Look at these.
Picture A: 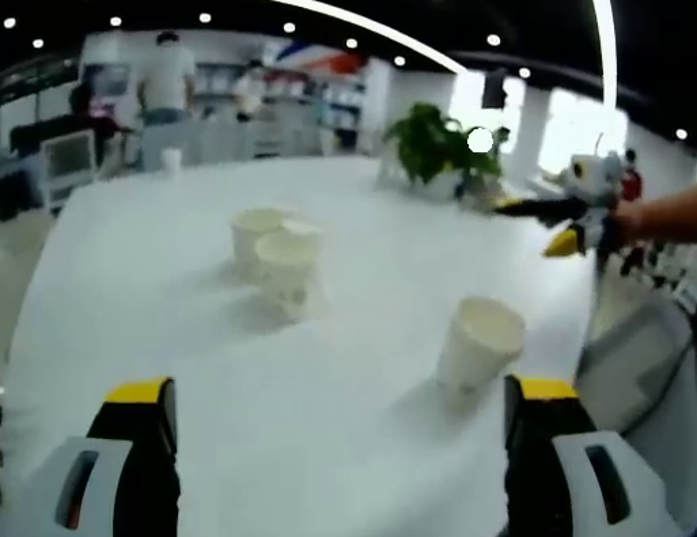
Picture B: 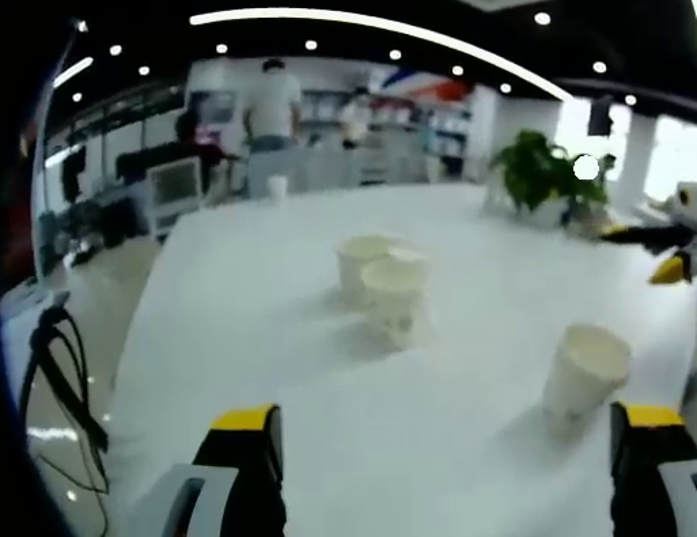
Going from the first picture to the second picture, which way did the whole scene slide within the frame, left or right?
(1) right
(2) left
(1)
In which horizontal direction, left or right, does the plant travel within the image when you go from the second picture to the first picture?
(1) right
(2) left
(2)
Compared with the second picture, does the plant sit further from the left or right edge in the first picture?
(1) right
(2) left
(1)
